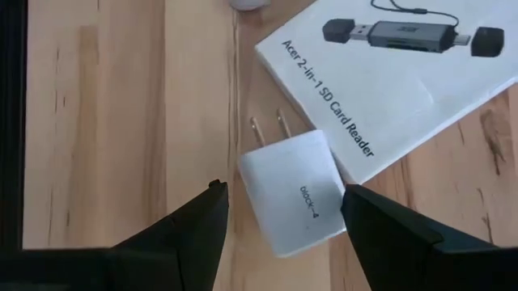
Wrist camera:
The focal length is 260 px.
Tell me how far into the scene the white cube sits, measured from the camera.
About 10.9 cm.

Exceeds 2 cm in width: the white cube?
Yes

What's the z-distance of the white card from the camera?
Depth: 11.8 cm.

